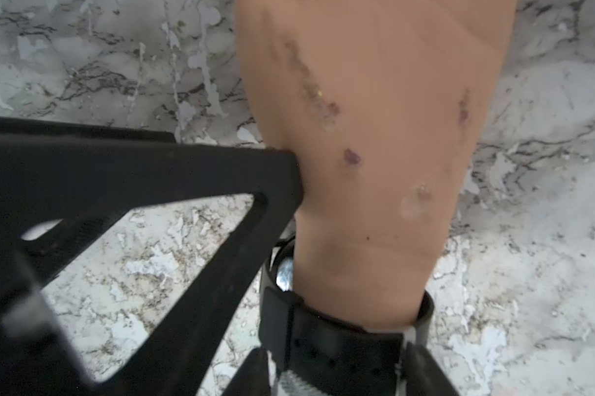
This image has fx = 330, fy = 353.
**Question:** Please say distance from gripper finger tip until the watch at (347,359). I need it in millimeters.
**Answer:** ~7 millimeters.

